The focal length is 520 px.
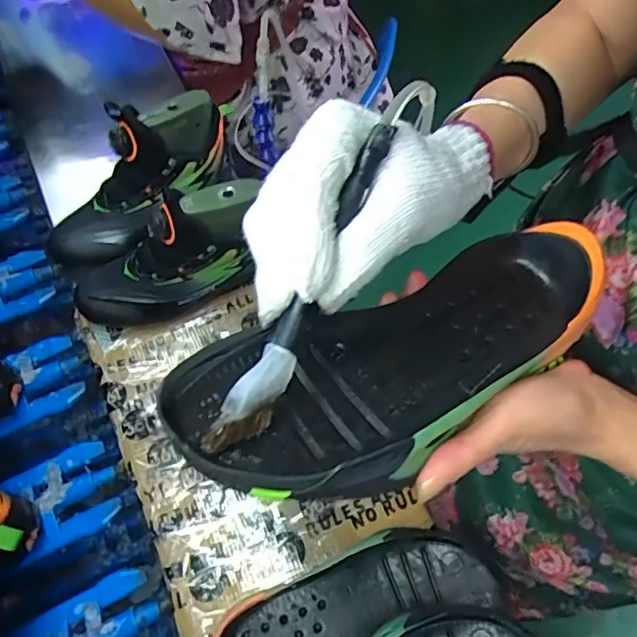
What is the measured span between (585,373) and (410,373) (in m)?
0.100

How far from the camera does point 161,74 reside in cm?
84.6

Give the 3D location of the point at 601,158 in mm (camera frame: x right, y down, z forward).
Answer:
(233, -132, 429)

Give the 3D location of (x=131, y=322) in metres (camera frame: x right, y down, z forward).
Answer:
(-0.206, 0.004, 0.573)

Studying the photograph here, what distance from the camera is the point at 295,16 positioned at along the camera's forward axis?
2.808 ft

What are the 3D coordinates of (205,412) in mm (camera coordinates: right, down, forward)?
(-54, 45, 250)

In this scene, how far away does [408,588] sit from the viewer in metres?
0.450

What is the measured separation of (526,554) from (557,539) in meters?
0.035

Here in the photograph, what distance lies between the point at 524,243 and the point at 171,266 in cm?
35.9

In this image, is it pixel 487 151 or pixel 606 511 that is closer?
pixel 487 151

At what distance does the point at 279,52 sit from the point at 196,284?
0.515 m

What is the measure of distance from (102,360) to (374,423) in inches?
16.03

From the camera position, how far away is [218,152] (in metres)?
0.633

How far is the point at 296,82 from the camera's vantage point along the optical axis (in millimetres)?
919

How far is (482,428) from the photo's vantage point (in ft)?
0.831

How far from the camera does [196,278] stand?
1.853 ft

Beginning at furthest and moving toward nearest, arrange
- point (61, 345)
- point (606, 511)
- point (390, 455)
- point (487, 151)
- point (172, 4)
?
point (172, 4)
point (61, 345)
point (606, 511)
point (487, 151)
point (390, 455)

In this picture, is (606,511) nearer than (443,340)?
No

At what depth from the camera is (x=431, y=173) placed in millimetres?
250

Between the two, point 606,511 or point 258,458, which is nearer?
point 258,458

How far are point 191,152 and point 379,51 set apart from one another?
1.984 ft

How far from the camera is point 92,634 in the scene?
47.1cm

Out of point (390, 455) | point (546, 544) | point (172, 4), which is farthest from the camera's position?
point (172, 4)
